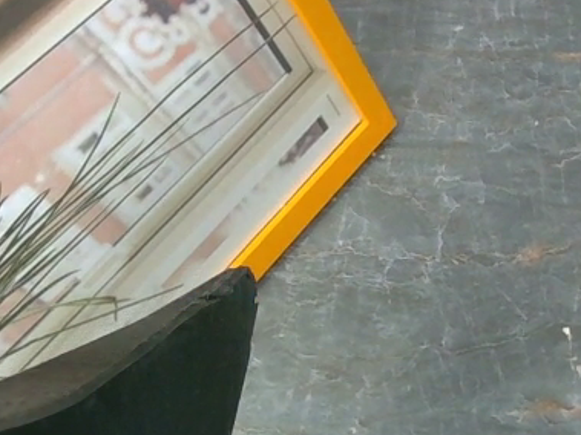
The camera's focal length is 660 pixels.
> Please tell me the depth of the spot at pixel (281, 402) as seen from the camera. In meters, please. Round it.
0.42 m
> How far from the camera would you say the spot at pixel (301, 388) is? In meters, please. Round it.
0.42 m
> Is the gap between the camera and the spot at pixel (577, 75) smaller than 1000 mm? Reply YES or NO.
YES
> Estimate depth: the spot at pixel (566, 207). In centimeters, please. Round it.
43 cm
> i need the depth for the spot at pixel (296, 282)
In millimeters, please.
454 mm
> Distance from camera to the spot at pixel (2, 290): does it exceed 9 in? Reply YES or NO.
YES
